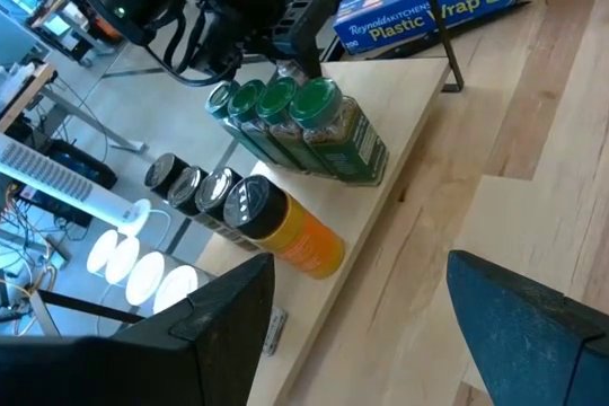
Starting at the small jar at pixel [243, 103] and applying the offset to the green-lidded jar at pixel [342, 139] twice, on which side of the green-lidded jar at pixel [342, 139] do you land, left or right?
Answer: Right.
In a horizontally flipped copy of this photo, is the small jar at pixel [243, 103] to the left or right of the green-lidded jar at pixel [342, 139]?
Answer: Right.
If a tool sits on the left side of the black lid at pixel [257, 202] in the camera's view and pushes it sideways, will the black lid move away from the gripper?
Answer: No.
